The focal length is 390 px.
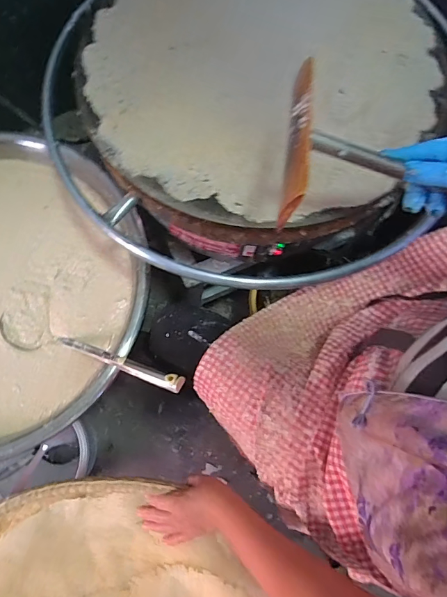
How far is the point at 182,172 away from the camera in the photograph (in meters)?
0.554

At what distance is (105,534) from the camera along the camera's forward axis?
0.579 meters

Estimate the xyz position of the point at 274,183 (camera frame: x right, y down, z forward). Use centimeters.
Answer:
(7.1, -16.6, 56.1)

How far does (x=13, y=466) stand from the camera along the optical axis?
0.801 metres

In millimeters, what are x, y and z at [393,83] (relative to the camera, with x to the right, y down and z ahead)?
(260, -334, 621)

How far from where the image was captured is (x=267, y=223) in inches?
21.34

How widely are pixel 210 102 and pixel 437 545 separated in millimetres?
587

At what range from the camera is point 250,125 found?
0.577 m

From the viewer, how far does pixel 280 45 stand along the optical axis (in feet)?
2.110

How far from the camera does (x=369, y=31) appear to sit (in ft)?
2.117

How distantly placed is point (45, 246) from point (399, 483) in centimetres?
67.6

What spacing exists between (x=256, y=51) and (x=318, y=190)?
0.300 m

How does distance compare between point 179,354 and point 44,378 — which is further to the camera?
point 44,378

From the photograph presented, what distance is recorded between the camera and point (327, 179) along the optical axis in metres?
0.568

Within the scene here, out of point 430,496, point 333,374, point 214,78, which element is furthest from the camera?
point 214,78

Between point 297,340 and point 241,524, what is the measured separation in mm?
268

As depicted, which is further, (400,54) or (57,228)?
(57,228)

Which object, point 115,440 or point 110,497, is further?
point 115,440

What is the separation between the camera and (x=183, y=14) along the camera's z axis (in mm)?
656

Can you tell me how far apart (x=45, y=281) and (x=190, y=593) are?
55.6cm

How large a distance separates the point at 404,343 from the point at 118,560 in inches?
19.84

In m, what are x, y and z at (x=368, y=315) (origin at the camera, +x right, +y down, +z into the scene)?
(0.211, 0.023, 0.604)

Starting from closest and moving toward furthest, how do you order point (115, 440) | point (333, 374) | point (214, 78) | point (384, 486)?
point (384, 486), point (333, 374), point (214, 78), point (115, 440)
